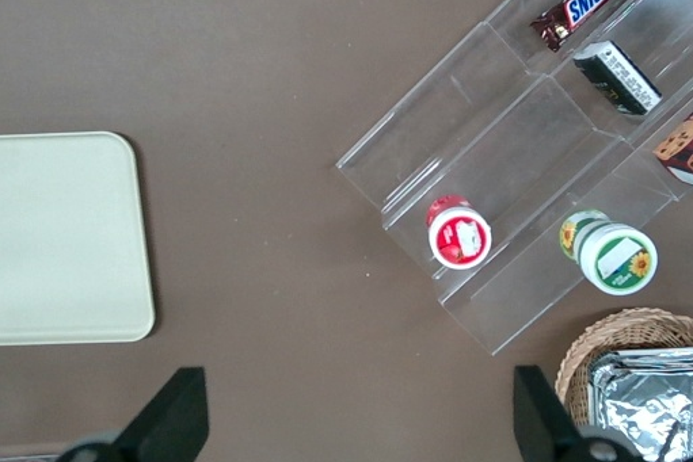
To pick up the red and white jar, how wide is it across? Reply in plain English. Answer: 2.5 inches
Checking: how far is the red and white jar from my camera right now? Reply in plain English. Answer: The depth is 16.6 inches.
